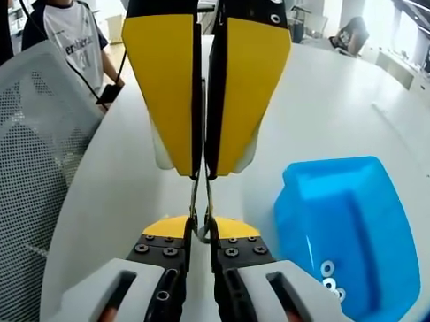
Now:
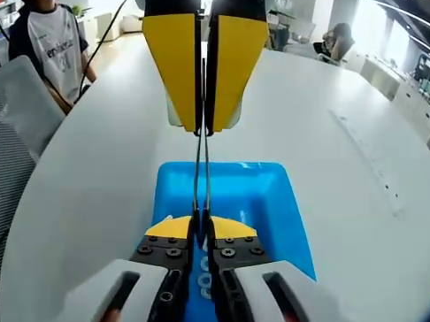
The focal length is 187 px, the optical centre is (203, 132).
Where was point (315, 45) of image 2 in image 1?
[331, 39]
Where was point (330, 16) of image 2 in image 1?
[341, 9]
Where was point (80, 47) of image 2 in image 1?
[100, 45]
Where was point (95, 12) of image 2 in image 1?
[105, 15]
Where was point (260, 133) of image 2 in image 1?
[330, 127]
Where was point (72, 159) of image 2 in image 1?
[126, 168]
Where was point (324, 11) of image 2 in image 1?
[335, 4]
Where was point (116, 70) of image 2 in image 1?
hidden
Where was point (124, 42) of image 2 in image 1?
hidden
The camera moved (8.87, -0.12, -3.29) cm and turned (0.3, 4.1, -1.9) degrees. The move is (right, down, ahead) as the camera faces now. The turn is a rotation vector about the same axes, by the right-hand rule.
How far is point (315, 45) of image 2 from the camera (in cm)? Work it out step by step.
Match in image 1: (331, 39)
Lens distortion: too large to triangulate
Estimated depth ≈ 173.7 cm
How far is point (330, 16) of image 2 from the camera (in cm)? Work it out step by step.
Match in image 1: (341, 9)
Lens distortion: too large to triangulate
Estimated depth ≈ 238.2 cm
